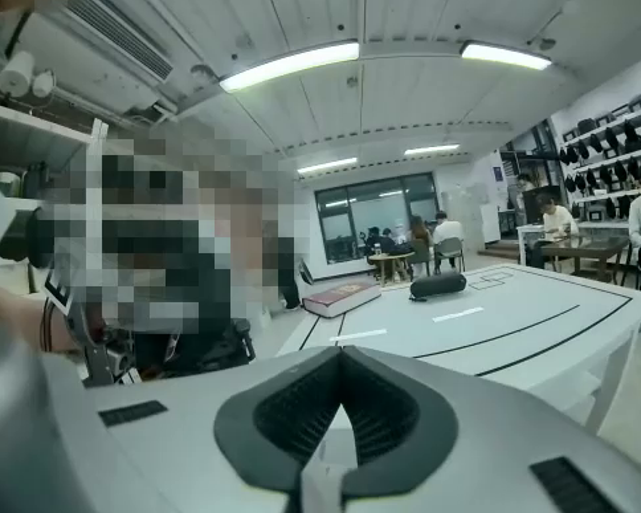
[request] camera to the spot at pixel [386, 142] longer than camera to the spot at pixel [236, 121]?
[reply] yes
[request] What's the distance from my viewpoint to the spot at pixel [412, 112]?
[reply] Around 2.64 m.
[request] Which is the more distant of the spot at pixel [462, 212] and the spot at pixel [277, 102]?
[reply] The spot at pixel [462, 212] is more distant.
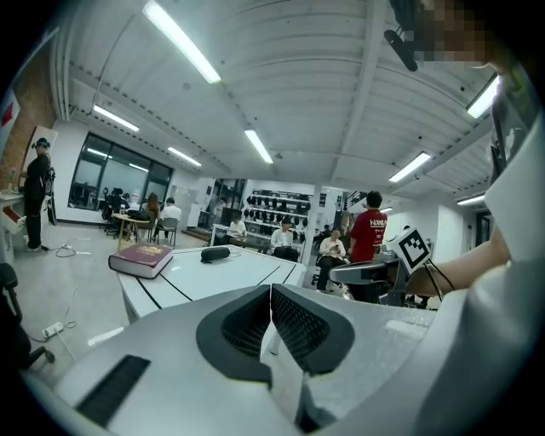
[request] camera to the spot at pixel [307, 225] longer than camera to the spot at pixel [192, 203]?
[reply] no
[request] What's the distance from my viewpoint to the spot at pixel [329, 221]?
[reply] Around 4.92 m.
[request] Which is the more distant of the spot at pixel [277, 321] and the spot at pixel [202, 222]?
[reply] The spot at pixel [202, 222] is more distant.
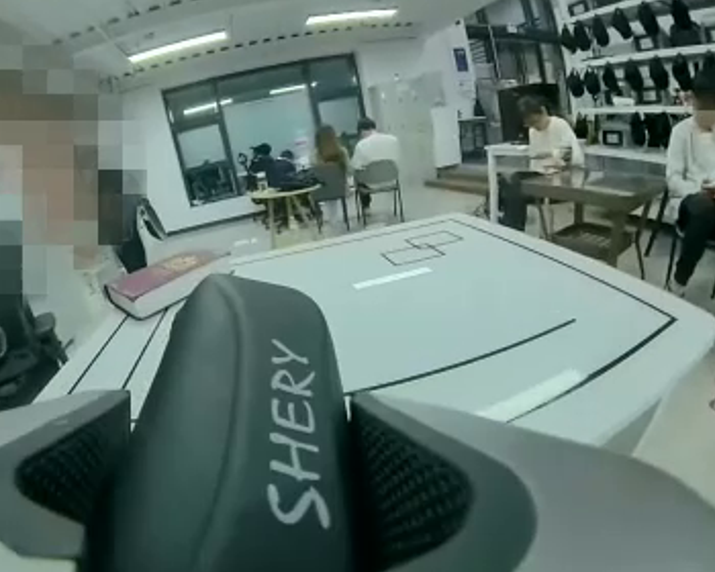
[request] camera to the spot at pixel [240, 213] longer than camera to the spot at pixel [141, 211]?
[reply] yes
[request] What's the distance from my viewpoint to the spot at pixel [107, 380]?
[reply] Around 0.29 m.
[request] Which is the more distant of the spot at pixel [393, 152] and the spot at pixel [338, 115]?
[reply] The spot at pixel [338, 115] is more distant.
